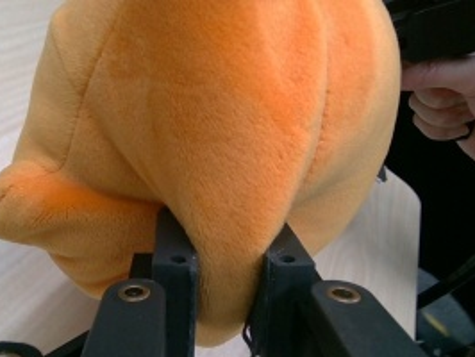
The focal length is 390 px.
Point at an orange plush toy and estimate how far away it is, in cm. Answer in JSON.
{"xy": [215, 104], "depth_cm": 7.7}
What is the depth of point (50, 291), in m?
0.183
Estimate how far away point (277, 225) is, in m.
0.084
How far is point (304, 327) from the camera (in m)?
0.076
